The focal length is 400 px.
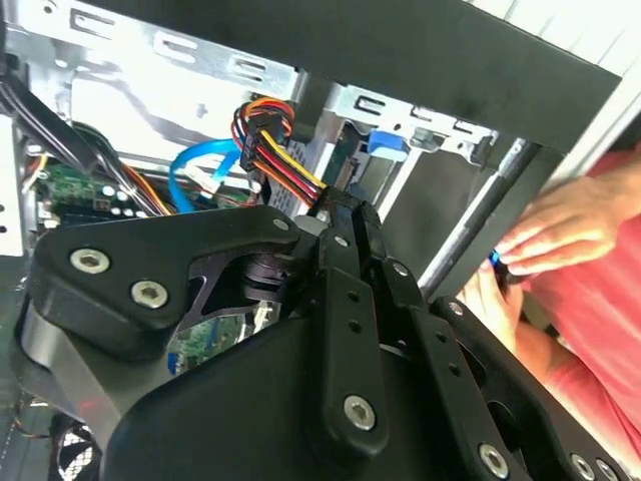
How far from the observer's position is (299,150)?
217 millimetres

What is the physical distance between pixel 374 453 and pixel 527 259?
449mm

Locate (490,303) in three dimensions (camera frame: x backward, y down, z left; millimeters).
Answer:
(-493, 82, -213)

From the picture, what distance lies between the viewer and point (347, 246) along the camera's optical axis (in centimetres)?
12.6

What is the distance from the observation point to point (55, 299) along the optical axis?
0.066 m

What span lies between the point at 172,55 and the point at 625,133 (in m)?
0.784

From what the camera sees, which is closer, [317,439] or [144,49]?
[317,439]

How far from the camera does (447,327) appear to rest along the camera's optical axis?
0.335 feet

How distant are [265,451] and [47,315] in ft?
0.145

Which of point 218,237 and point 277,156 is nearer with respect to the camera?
point 218,237

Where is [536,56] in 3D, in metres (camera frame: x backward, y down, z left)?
(-0.148, -0.068, -0.082)

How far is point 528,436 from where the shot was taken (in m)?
0.090

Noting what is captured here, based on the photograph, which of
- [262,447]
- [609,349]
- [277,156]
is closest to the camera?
[262,447]

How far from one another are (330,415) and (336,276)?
4.1cm

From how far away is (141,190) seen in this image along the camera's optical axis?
9.93 inches

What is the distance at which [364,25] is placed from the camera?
0.126 metres

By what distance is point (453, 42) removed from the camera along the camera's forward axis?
0.449 ft

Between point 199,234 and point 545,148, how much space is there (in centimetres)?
16.2

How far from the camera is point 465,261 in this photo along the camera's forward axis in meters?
0.217

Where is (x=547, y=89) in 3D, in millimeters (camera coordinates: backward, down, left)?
(-159, -60, -92)

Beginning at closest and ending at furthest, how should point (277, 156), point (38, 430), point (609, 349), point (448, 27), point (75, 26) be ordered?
point (75, 26) → point (448, 27) → point (277, 156) → point (38, 430) → point (609, 349)

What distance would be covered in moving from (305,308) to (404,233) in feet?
0.633

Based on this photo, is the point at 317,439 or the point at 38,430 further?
the point at 38,430
